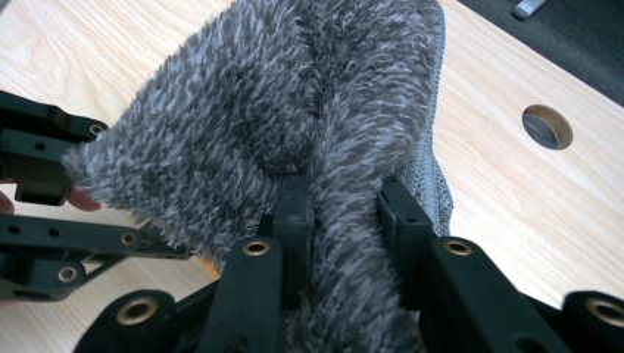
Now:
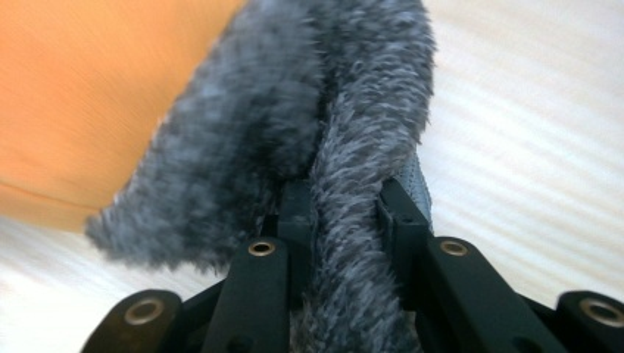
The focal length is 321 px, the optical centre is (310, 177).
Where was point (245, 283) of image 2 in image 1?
on the gripper
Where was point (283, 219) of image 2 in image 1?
on the gripper
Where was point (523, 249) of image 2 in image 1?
out of view
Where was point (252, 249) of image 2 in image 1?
on the gripper
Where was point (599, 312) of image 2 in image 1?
on the gripper
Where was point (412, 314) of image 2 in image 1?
on the gripper
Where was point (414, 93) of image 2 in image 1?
moved
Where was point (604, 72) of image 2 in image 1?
out of view
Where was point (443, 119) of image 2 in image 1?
hidden
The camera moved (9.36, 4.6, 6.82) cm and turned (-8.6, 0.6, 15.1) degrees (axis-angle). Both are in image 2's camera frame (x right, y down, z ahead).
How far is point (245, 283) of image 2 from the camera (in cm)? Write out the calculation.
In image 1: it moves with the camera, so can't triangulate
Depth ≈ 6.0 cm
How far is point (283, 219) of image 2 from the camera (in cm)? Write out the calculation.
In image 1: it moves with the camera, so can't triangulate
Depth ≈ 7.8 cm
